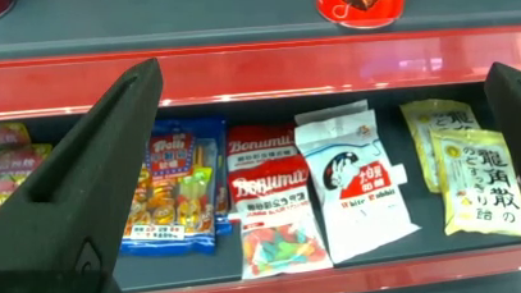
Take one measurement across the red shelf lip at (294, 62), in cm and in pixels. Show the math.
Real size ≈ 3.9 cm
Opposite edges: (293, 41), (297, 95)
Apparent size = √((297 − 293)² + (95 − 41)²) = 54 px
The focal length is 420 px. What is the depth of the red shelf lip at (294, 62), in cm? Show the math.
Depth = focal length × real size ÷ apparent size = 420 × 3.9 ÷ 54 = 30.3 cm
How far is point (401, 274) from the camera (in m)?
0.611
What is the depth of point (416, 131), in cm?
73.8
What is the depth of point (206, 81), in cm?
28.7
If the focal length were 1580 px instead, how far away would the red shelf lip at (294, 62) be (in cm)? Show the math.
Depth = focal length × real size ÷ apparent size = 1580 × 3.9 ÷ 54 = 114.1 cm
